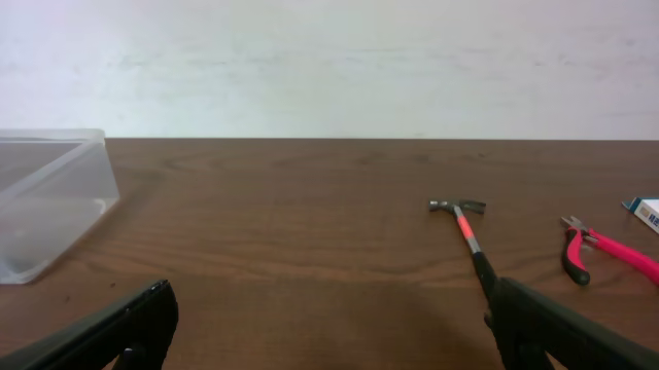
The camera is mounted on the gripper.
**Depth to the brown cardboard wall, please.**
I don't see any brown cardboard wall in this image.

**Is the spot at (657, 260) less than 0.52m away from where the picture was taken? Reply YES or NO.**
YES.

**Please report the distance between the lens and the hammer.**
Around 0.361m.

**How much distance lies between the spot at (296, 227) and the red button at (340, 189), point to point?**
I can't find the red button in this picture.

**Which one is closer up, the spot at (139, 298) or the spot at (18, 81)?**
Looks like the spot at (139, 298).

